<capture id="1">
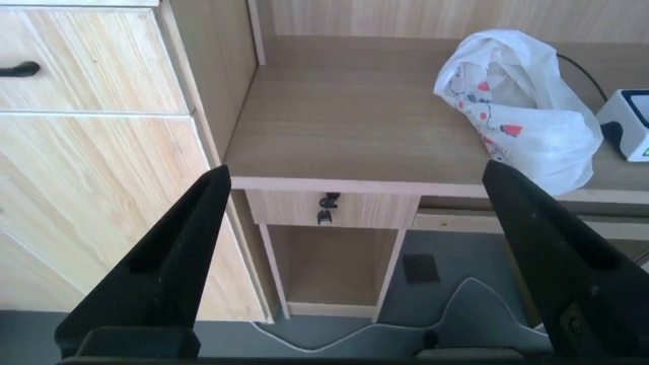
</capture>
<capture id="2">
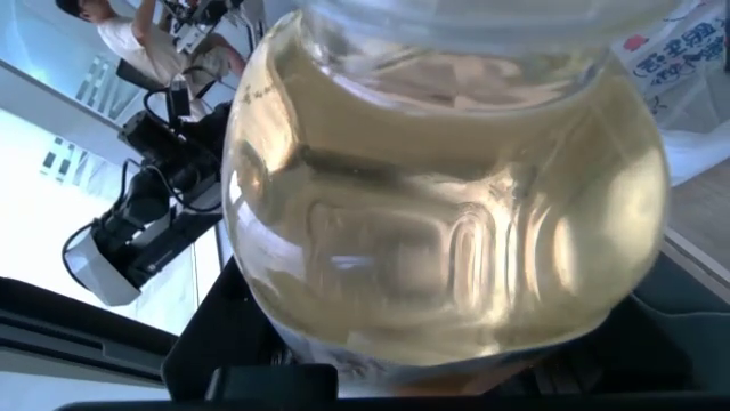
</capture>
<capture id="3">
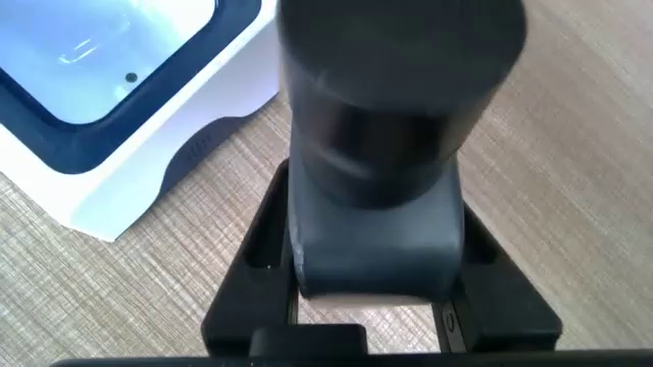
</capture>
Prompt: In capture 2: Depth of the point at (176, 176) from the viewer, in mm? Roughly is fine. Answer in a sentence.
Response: The point at (176, 176) sits 598 millimeters from the camera.

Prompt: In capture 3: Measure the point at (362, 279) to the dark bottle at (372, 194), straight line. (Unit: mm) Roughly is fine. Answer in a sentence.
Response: The direct distance between the point at (362, 279) and the dark bottle at (372, 194) works out to 21 millimeters.

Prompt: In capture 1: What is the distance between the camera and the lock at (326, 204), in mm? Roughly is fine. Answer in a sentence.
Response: The camera is separated from the lock at (326, 204) by 541 millimeters.

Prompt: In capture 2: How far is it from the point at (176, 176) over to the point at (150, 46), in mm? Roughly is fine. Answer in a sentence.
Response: In the real scene, the point at (176, 176) and the point at (150, 46) are separated by 3420 millimeters, point to point.

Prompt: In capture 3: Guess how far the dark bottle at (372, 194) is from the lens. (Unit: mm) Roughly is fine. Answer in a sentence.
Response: The distance from the camera to the dark bottle at (372, 194) is 64 millimeters.

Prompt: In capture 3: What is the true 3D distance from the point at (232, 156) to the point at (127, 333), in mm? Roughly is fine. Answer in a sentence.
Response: The point at (232, 156) and the point at (127, 333) sit about 92 millimeters from each other.

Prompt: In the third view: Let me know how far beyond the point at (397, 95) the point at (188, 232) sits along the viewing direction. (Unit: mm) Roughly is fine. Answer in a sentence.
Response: Along the viewing axis, the point at (188, 232) lies beyond the point at (397, 95) by 115 millimeters.

